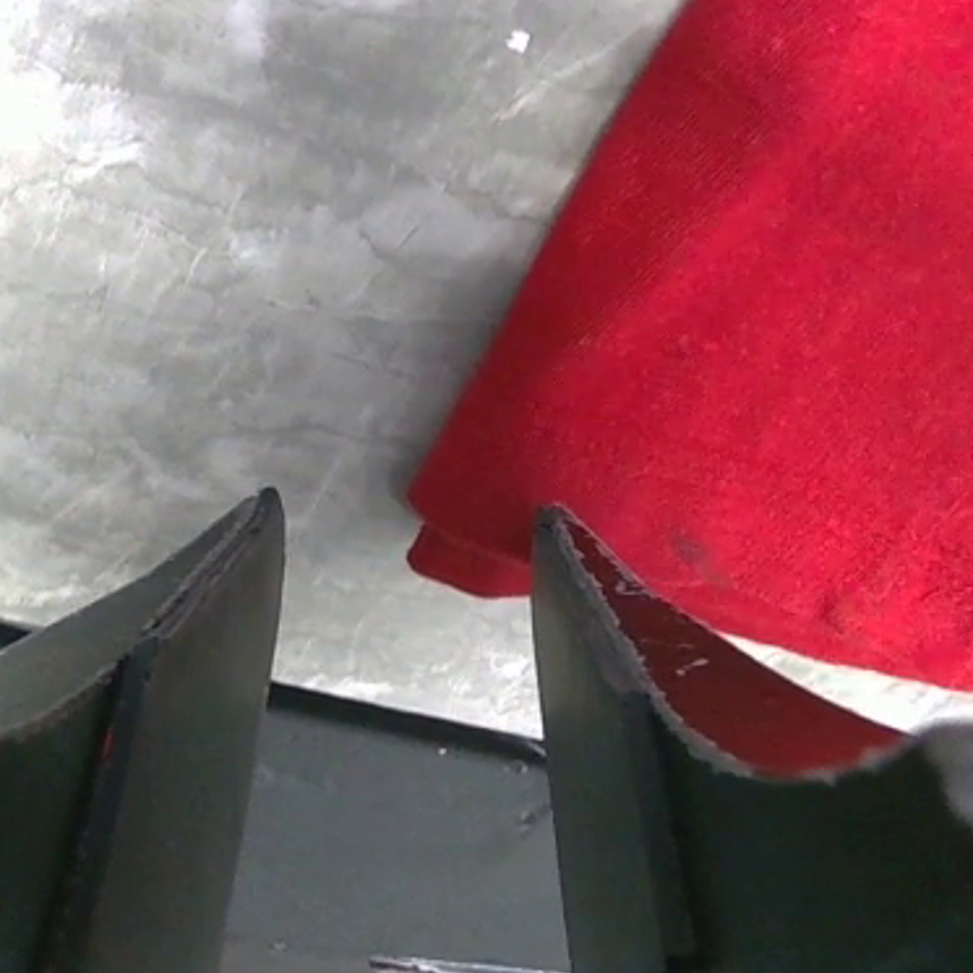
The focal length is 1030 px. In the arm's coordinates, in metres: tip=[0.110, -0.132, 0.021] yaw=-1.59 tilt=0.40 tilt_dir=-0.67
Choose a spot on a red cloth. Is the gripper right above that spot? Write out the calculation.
Red cloth: pixel (893, 340)
Where the gripper would land: (382, 454)
Error right in the picture ≈ 0.086 m
Error up in the picture ≈ 0.013 m
Picture right, in the arm's axes = (cos(yaw), sin(yaw)) = (cos(-1.59), sin(-1.59)) = (-0.019, -1.000)
Picture up, in the arm's axes = (-sin(yaw), cos(yaw)) = (1.000, -0.019)
Move = error right × picture right + error up × picture up = 0.086 × (-0.019, -1.000) + 0.013 × (1.000, -0.019) = (0.011, -0.086) m
Target = tip + move = (0.110, -0.132) + (0.011, -0.086) = (0.121, -0.218) m
Length of the move = √(0.011² + (-0.086)²) = 0.087 m
Lined up (within 0.02 m)? 0.087 ≥ 0.02, so no
